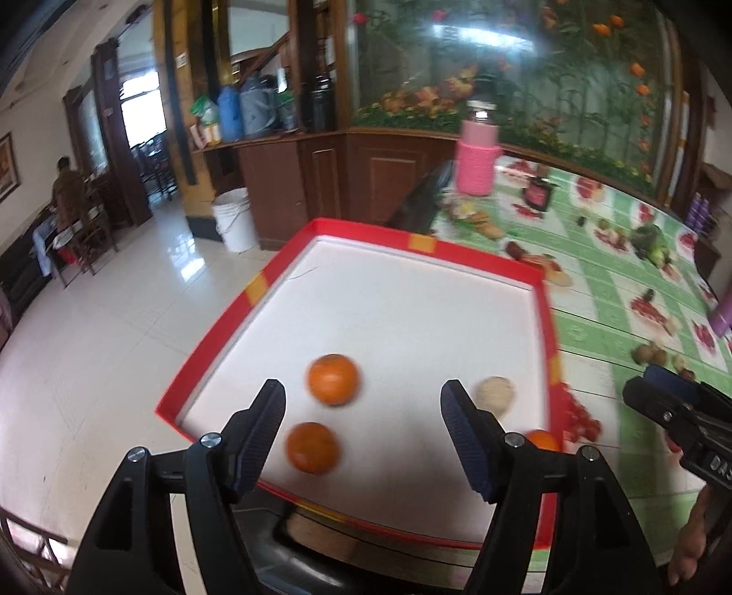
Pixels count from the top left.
> Checking: how far is the orange at (331, 375) from my camera right now? (Unit: cm)
Depth: 16.5 cm.
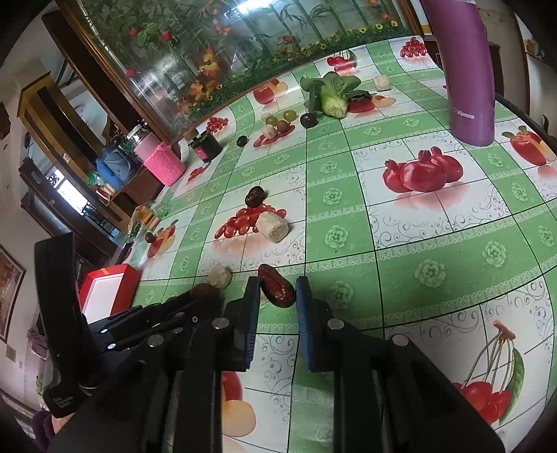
> Checking: how far is the wrinkled dark date at (277, 288) from my camera right now? (Unit: cm)
Depth: 12.3 cm.
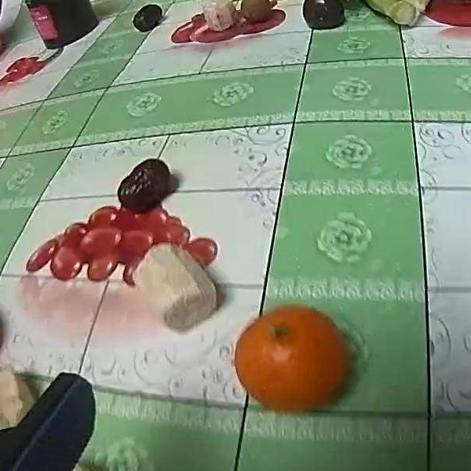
> Checking: how far is the orange at (292, 356) from my camera right now? (Unit: cm)
Depth: 12.8 cm.
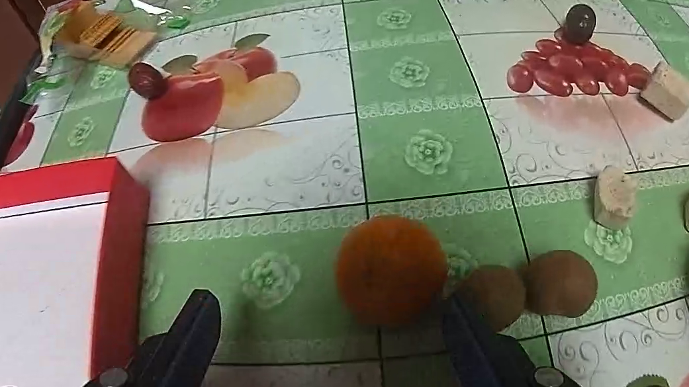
> Checking: how far is the orange at (388, 262) from my camera right now? (Unit: cm)
Depth: 11.4 cm.
